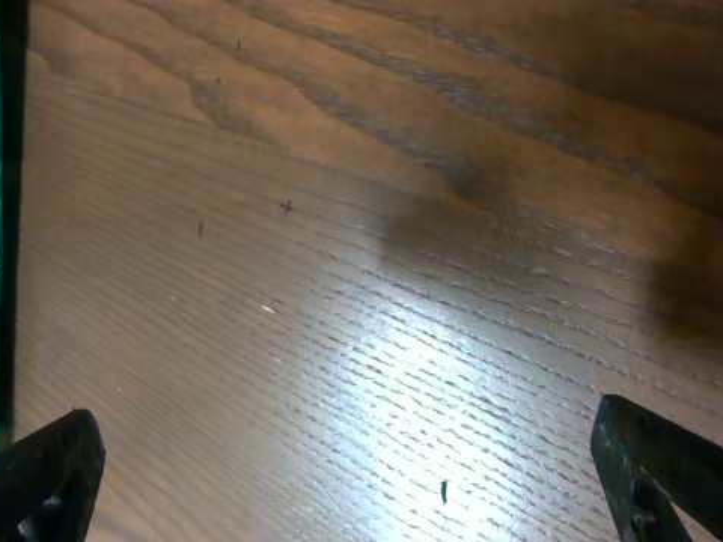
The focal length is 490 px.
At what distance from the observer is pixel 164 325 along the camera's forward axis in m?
0.184

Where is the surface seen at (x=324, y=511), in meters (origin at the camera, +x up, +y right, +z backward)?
(-0.081, -0.013, -0.164)

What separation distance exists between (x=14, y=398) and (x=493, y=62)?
273mm

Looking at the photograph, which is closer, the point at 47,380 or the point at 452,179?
the point at 452,179

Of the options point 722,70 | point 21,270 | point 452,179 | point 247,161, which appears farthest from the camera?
point 21,270

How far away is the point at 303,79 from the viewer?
0.141m

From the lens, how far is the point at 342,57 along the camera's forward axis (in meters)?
0.135

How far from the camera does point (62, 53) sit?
184 mm

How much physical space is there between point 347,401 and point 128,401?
0.107 meters

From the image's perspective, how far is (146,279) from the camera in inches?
7.25

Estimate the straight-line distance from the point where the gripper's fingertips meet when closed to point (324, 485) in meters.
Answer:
0.078

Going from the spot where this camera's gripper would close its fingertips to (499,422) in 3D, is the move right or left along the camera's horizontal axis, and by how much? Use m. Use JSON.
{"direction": "right", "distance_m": 0.042}

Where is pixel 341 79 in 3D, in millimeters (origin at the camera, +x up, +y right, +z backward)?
(54, -6, -136)

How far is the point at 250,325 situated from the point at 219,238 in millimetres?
32

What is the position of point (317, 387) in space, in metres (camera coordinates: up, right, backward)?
(-0.038, -0.015, -0.157)

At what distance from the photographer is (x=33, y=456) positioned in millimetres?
74

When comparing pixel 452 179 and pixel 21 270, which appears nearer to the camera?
pixel 452 179

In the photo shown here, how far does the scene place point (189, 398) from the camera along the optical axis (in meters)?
0.185

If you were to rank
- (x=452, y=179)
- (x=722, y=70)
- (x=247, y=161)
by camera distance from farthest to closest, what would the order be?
1. (x=247, y=161)
2. (x=452, y=179)
3. (x=722, y=70)

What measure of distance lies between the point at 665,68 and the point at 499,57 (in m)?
0.034

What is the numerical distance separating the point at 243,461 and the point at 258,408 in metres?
0.024

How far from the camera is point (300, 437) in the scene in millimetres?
164

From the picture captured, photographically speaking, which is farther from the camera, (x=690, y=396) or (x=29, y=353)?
(x=29, y=353)

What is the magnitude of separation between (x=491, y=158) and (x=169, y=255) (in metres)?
0.119

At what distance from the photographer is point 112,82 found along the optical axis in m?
0.175

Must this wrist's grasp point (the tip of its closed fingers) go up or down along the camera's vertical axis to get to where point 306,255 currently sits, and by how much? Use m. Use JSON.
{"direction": "up", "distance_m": 0.039}

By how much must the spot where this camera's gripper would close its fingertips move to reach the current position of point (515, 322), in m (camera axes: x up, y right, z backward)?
(0.021, 0.044, -0.032)
